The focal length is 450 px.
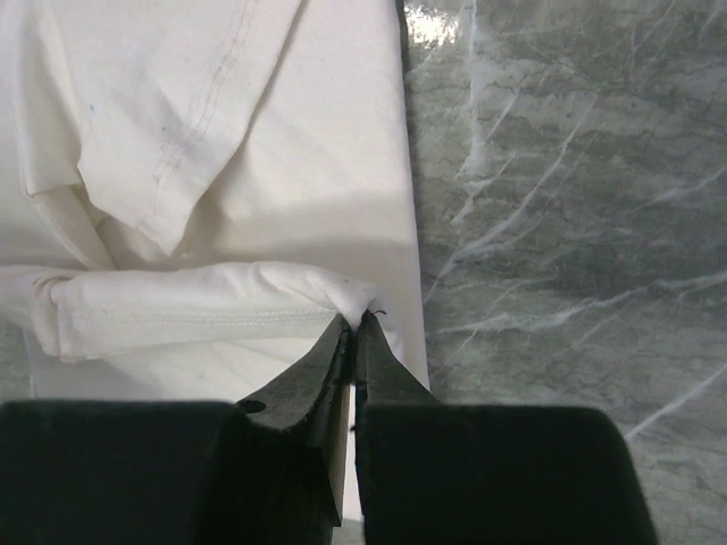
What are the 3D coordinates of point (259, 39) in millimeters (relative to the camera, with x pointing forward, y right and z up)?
(163, -42, 85)

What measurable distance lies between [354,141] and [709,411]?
175 mm

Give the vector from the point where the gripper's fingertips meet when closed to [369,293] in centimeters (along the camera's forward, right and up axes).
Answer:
(0.4, 0.4, 1.1)

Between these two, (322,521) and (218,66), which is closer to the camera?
(322,521)

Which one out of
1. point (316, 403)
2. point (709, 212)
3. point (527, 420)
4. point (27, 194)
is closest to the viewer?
point (527, 420)

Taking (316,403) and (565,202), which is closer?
(316,403)

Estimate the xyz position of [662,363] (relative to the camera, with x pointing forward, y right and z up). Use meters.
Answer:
(0.173, 0.113, -0.037)

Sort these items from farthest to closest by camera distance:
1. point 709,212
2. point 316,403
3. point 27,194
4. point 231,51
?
point 27,194 → point 231,51 → point 709,212 → point 316,403

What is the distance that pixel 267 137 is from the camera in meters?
0.175

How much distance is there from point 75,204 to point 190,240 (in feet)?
0.209

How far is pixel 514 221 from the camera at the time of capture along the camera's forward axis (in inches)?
6.59

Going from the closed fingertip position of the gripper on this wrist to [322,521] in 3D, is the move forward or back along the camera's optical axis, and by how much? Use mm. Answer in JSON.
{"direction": "back", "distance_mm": 70}

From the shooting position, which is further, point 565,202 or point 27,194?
point 27,194

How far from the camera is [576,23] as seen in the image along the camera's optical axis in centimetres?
13.6

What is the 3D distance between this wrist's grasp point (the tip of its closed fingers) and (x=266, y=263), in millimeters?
46

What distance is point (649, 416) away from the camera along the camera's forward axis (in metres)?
0.184

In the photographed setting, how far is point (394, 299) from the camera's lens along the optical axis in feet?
0.620

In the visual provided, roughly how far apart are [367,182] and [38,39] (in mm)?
154

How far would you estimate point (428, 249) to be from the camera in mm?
182

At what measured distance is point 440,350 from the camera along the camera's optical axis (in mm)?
200

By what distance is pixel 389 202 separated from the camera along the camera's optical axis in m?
0.172

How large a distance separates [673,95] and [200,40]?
0.166 m

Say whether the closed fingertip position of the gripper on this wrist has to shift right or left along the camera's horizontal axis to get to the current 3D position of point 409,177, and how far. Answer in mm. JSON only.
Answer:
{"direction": "right", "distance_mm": 19}

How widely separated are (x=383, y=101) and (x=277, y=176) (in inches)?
2.09

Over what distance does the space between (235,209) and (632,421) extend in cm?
19.2

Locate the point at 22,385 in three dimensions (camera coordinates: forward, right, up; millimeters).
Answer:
(317, -252, -83)

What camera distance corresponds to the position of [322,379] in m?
0.090
